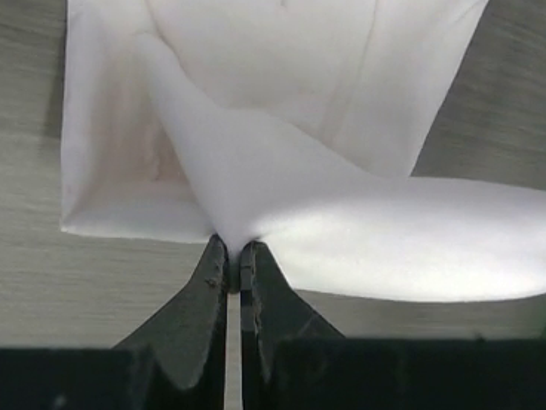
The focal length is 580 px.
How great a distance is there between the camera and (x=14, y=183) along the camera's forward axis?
306 millimetres

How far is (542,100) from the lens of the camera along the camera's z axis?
462 mm

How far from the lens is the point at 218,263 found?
4.73 inches

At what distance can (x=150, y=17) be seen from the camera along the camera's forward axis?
0.983 feet

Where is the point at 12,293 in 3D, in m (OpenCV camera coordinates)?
(-0.149, 0.051, 0.330)

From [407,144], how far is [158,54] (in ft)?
0.674

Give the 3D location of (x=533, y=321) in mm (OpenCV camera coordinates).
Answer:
(252, 112, 577)

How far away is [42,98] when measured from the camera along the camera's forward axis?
0.970 ft

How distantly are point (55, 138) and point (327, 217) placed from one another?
200 millimetres

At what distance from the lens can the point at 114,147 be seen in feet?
0.986

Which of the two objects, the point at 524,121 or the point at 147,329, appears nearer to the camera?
the point at 147,329

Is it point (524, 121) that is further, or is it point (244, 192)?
point (524, 121)

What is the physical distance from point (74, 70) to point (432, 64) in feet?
0.783

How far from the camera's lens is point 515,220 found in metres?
0.231

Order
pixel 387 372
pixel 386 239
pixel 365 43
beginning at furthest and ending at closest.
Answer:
pixel 365 43 → pixel 386 239 → pixel 387 372

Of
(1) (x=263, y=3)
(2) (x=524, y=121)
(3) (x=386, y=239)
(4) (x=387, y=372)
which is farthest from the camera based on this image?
(2) (x=524, y=121)

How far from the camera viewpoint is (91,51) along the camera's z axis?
28.7cm

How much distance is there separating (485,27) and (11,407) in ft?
1.424

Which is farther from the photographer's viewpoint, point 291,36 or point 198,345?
point 291,36

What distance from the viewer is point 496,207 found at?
0.734 feet

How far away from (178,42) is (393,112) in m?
0.163

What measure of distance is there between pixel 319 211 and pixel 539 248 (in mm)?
133

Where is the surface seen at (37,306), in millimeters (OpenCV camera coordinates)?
(-139, 60, 341)
